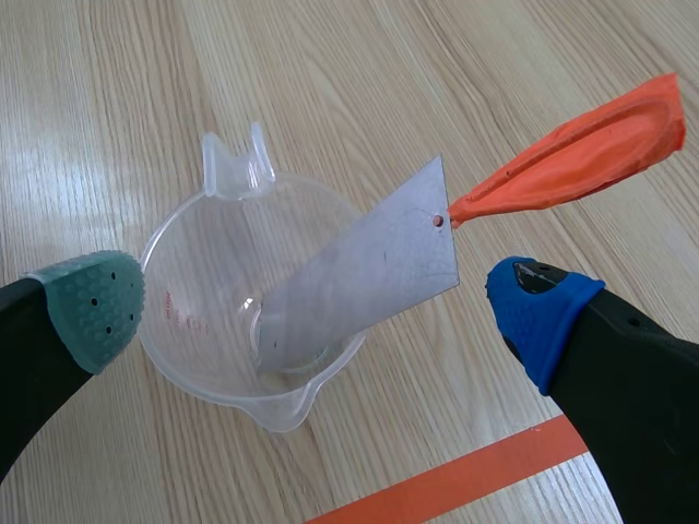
Of the point at (152, 133) and the metal strip at pixel (366, 268), the more remote from the camera is the point at (152, 133).
When the point at (287, 312) and the point at (565, 245) are compared by distance to the camera, the closer is the point at (287, 312).
The 3D distance between the metal strip at pixel (366, 268) and the point at (565, 245) comes to 16 cm.
The distance between the lens and the point at (604, 309) is 8 cm.
